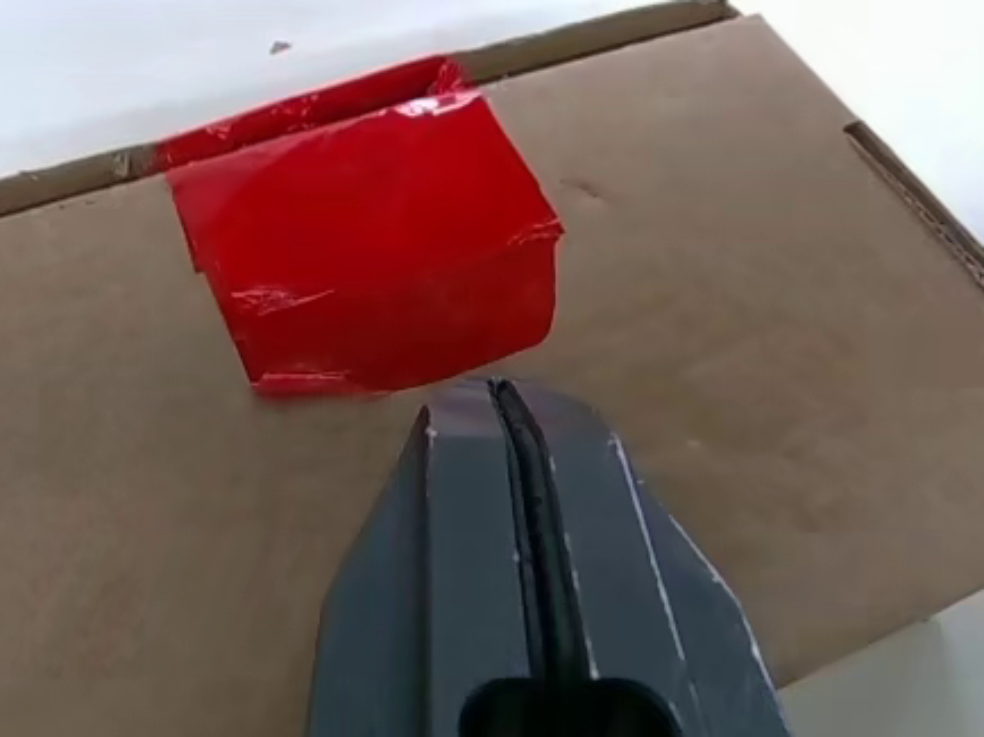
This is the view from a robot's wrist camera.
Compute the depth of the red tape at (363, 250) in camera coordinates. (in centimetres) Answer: Approximately 11.2 centimetres.
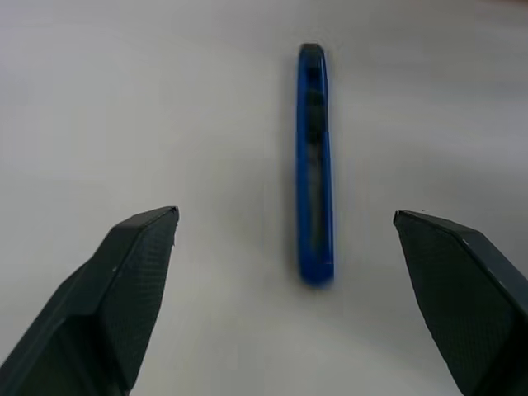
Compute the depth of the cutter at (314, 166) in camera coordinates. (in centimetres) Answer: Approximately 15.8 centimetres.
